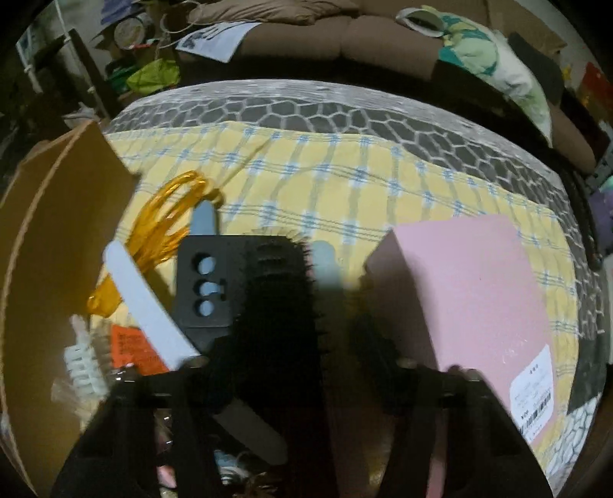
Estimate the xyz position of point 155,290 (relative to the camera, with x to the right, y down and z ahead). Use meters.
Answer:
(-0.103, 0.026, 0.144)

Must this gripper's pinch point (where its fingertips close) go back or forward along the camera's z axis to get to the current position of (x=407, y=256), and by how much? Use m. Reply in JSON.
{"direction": "back", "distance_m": 0.034}

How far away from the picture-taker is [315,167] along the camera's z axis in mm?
181

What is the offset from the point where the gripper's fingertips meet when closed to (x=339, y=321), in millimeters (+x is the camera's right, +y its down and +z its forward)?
(21, 2, 0)

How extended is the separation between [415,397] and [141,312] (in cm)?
13.9

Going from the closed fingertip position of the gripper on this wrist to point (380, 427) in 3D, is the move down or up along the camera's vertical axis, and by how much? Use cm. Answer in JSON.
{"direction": "down", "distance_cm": 6.2}

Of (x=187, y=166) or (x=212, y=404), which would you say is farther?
(x=187, y=166)

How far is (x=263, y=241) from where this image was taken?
13.8 centimetres

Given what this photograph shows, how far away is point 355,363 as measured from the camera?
4.78 inches

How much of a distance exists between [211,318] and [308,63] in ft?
2.526

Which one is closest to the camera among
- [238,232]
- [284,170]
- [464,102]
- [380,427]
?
[380,427]

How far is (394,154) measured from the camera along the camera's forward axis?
18.3cm

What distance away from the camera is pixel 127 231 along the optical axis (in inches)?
6.34

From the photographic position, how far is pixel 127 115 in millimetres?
269

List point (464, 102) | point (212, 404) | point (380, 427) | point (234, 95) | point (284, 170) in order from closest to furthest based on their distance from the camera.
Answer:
point (212, 404) → point (380, 427) → point (284, 170) → point (234, 95) → point (464, 102)

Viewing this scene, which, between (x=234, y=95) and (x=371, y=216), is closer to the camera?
(x=371, y=216)

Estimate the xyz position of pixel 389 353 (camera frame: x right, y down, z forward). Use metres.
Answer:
(0.036, 0.041, 0.086)

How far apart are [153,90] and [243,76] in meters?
0.535

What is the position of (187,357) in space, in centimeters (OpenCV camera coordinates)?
(-5.8, 5.3, 10.3)

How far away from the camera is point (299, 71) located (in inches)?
23.28

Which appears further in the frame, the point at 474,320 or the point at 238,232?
the point at 238,232

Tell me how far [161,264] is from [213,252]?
0.056 meters

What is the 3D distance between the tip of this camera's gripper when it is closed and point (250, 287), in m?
0.034

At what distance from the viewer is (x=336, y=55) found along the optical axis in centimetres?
51.8

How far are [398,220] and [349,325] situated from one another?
0.274 feet

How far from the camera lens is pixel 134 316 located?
11.0 centimetres

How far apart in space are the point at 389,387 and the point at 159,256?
0.530ft
